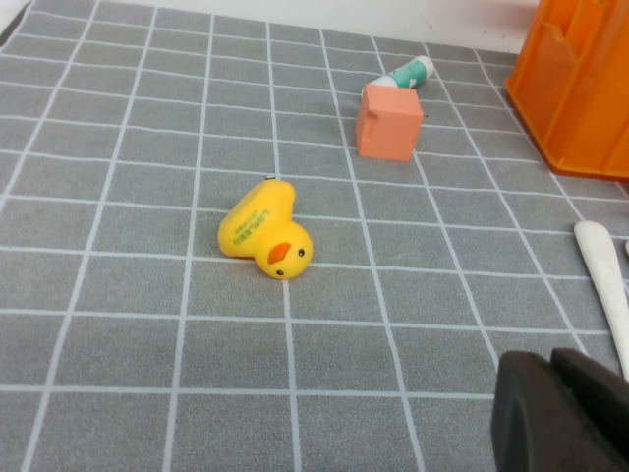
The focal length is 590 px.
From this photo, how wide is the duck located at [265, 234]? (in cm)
Maybe 4.2 cm.
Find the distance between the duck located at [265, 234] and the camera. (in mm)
Estimated at 274 mm.
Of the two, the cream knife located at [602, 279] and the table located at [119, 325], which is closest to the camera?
Closer: the table
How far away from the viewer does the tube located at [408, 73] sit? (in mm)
That's 467 mm.
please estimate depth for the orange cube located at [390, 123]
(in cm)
About 37.5 cm from the camera.
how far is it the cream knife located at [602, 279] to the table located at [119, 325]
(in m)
Straight line: 0.253 m.
